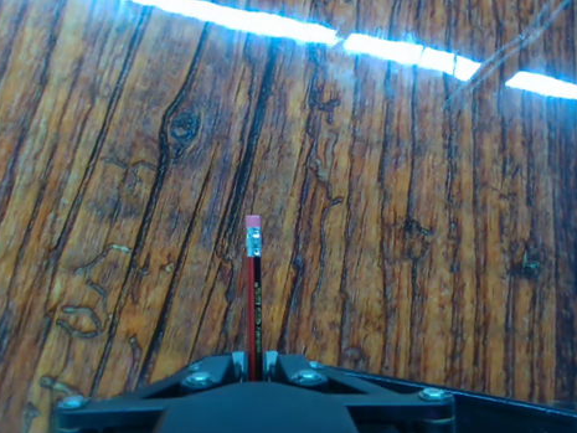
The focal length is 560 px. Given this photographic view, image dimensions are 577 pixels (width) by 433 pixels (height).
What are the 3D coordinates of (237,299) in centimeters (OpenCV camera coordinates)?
(-3.2, 5.2, 35.1)

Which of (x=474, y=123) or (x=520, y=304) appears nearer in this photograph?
(x=520, y=304)

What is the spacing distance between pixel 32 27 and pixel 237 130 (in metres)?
0.157

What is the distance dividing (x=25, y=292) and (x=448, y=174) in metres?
0.287

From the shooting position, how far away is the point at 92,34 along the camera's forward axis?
0.384 m

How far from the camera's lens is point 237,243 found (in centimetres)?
36.0

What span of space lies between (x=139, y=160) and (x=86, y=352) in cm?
12.5

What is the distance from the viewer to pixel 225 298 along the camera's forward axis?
350 mm

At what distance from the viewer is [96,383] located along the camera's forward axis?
32.6 centimetres

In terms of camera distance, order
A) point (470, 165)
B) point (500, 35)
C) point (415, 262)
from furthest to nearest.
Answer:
point (500, 35) → point (470, 165) → point (415, 262)

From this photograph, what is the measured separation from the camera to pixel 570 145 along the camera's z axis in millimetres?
418

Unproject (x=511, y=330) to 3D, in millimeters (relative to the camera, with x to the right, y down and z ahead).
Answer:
(145, 74, 373)

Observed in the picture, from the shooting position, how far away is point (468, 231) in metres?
0.388

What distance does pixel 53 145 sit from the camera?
359 mm

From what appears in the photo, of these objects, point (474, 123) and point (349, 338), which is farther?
point (474, 123)

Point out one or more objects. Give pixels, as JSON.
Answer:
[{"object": "pencil", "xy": [254, 288]}]

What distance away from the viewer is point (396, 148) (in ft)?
1.300

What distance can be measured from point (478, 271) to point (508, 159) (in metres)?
0.087
